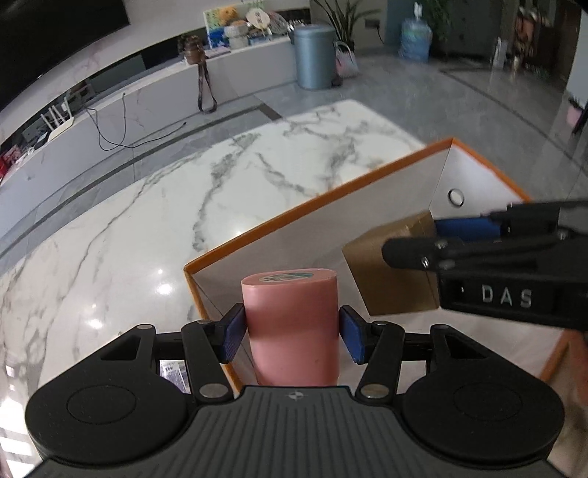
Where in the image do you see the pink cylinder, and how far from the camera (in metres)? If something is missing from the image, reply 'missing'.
x=290, y=324, 0.125 m
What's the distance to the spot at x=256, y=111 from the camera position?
1.386 m from the camera.
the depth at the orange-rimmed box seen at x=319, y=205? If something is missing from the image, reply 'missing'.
About 0.214 m from the camera.
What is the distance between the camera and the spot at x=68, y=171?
The camera is 1.197 m from the spot at x=68, y=171.
